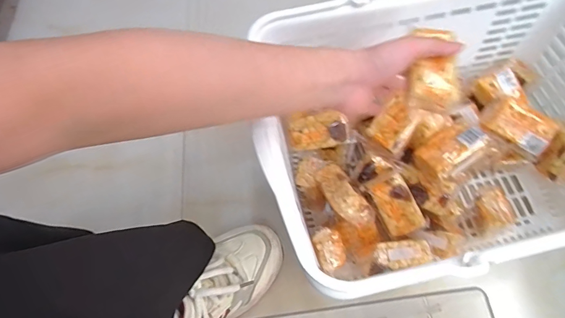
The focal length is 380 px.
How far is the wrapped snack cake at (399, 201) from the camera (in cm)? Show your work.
Edges: (378, 178), (408, 234)
True size: about 7.9 cm
Size in the image = sqrt((408 - 378)^2 + (234 - 178)^2) = 64 px
Depth = focal length * true size / size in the image = 380 * 7.9 / 64 = 46.9 cm
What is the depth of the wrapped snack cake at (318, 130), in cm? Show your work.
Edges: (286, 131), (347, 123)
True size: about 8.3 cm
Size in the image = sqrt((347 - 286)^2 + (131 - 123)^2) = 62 px
Depth = focal length * true size / size in the image = 380 * 8.3 / 62 = 50.9 cm
